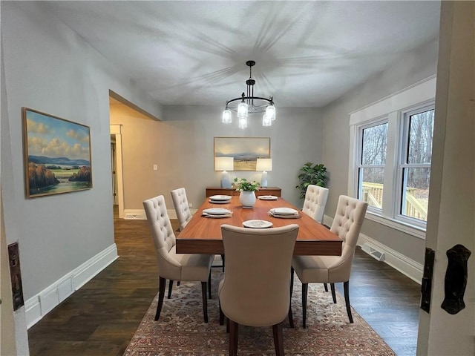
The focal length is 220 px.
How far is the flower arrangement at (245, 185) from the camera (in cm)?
240.0
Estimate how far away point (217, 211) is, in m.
2.072
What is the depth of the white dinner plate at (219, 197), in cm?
285.4
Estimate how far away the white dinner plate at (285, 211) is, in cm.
206.1
